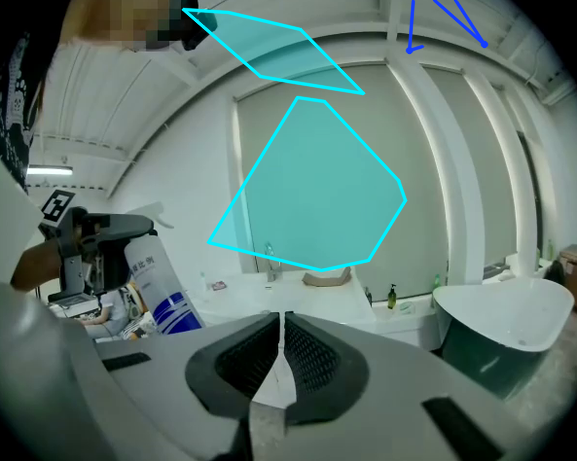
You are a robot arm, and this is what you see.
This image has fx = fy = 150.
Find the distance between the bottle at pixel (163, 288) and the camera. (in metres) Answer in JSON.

{"answer_m": 0.16}

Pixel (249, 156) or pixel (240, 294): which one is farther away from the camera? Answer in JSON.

{"answer": "pixel (249, 156)"}

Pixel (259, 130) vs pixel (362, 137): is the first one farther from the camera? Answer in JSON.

{"answer": true}

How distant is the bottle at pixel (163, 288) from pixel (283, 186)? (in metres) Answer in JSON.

{"answer_m": 1.08}

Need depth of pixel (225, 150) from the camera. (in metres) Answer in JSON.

{"answer_m": 1.08}

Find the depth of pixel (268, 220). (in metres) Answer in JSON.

{"answer_m": 1.18}

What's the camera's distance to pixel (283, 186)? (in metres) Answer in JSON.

{"answer_m": 1.13}

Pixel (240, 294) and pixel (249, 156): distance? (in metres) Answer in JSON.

{"answer_m": 1.12}

